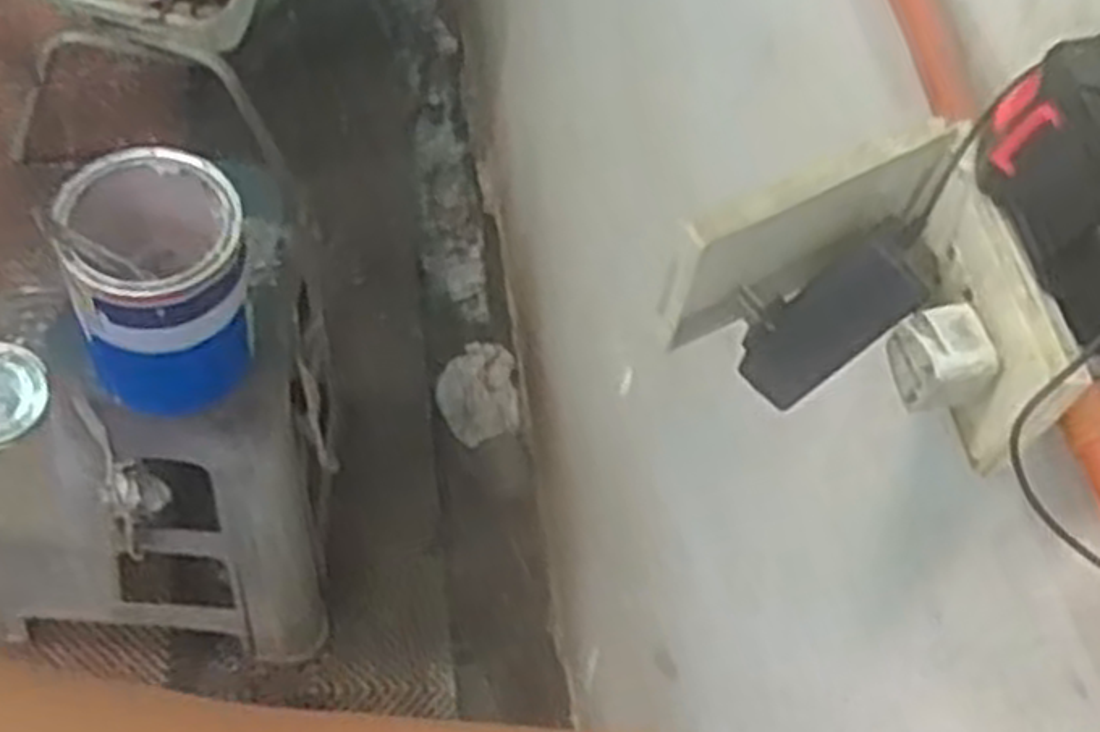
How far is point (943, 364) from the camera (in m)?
0.49
